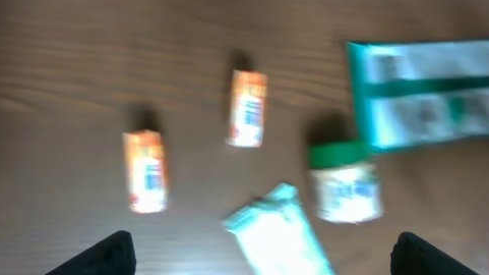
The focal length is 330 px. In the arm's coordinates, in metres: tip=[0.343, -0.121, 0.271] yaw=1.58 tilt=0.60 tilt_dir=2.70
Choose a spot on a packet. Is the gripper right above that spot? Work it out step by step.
Packet: pixel (268, 225)
Spot straight below the gripper: (186, 181)
Offset right in the image ≈ 0.089 m
Offset up in the image ≈ -0.048 m
Image right, in the arm's axes = (cos(yaw), sin(yaw)) = (cos(1.58), sin(1.58)) = (-0.009, 1.000)
Image up, in the arm's axes = (-sin(yaw), cos(yaw)) = (-1.000, -0.009)
Move = offset right · image right + offset up · image up = 0.089 · (-0.009, 1.000) + (-0.048) · (-1.000, -0.009) = (0.047, 0.089) m
Goal = tip + move = (0.343, -0.121) + (0.047, 0.089) = (0.390, -0.032) m
Distance to move = √(0.047² + 0.089²) = 0.101 m
Lined up (within 0.02 m)? 0.101 ≥ 0.02, so no
